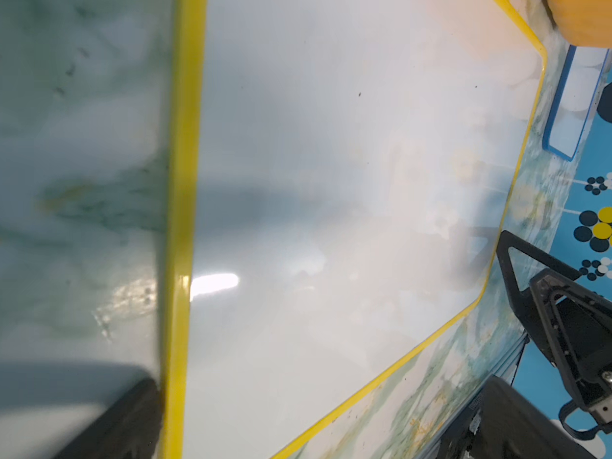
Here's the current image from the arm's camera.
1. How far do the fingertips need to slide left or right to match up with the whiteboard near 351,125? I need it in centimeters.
Right by 1.5 centimetres
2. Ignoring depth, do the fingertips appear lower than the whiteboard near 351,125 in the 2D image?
Yes
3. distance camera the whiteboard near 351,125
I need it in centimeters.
12.9 centimetres
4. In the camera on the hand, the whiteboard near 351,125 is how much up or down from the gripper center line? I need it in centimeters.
Up by 5.8 centimetres
